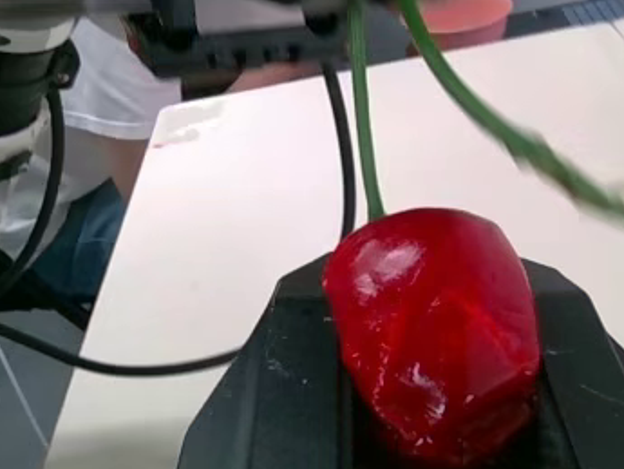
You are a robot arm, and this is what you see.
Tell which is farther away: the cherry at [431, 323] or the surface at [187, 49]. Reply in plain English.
In terms of distance to the camera, between the cherry at [431, 323] and the surface at [187, 49] the larger belongs to the surface at [187, 49].
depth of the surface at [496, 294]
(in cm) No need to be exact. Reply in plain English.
From where the picture was taken, the surface at [496, 294] is about 7 centimeters away.
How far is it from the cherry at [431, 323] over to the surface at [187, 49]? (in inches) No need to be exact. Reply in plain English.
The Euclidean distance from the cherry at [431, 323] to the surface at [187, 49] measures 3 inches.
